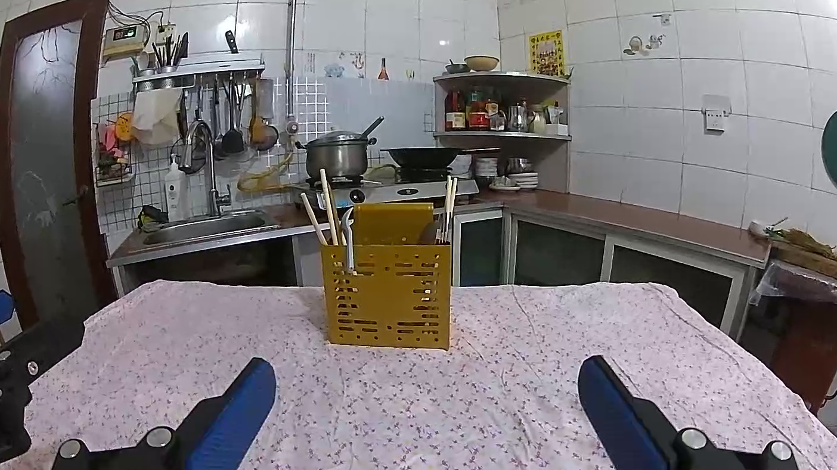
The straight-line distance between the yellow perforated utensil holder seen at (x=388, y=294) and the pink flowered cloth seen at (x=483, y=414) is 17.6 centimetres.
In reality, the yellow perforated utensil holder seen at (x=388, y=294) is 14.9 centimetres wide.
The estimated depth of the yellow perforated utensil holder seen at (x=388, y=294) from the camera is 42.3 centimetres.
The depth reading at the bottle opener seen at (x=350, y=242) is 40.8 centimetres.
